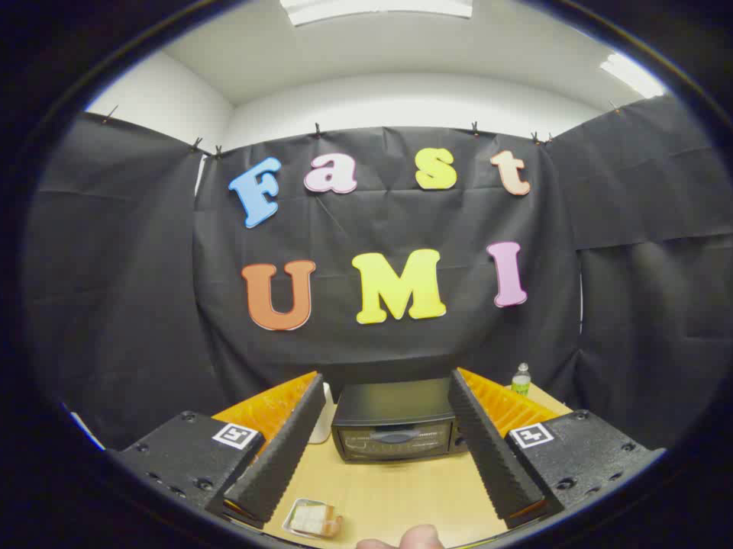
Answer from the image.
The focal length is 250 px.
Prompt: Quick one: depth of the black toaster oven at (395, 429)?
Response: Roughly 42.1 cm.

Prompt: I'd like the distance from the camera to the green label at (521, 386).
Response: Roughly 54.9 cm.

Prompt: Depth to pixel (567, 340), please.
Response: Roughly 82.5 cm.

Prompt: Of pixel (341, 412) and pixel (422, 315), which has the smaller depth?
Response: Pixel (341, 412).

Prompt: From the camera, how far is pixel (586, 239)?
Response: Roughly 79.6 cm.

